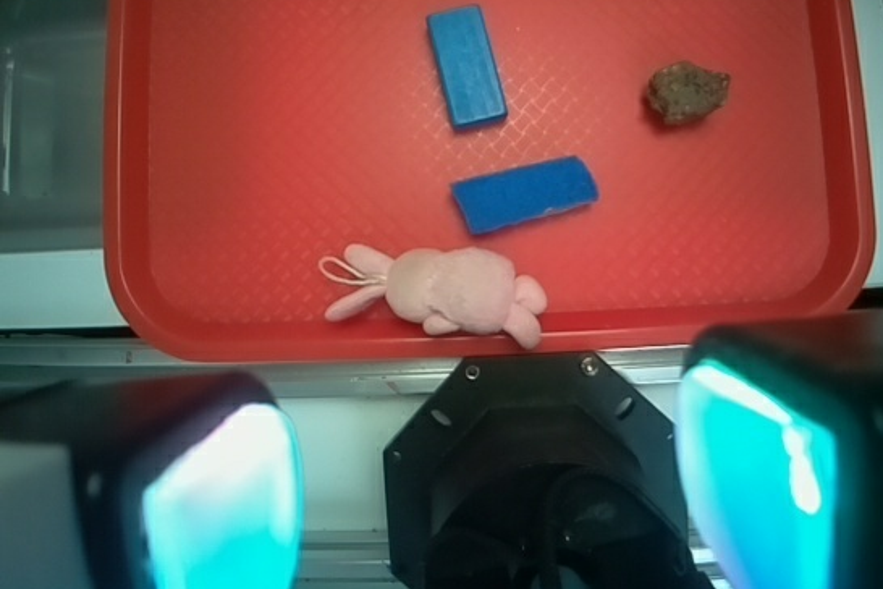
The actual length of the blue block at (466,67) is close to 6.4cm.
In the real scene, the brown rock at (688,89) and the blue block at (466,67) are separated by 11.6cm, point to point.
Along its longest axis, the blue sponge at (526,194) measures 7.1cm.
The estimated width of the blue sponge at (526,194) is 2.9cm.
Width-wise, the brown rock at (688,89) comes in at 4.5cm.
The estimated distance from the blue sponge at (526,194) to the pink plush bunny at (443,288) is 6.6cm.
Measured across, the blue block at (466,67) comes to 3.0cm.
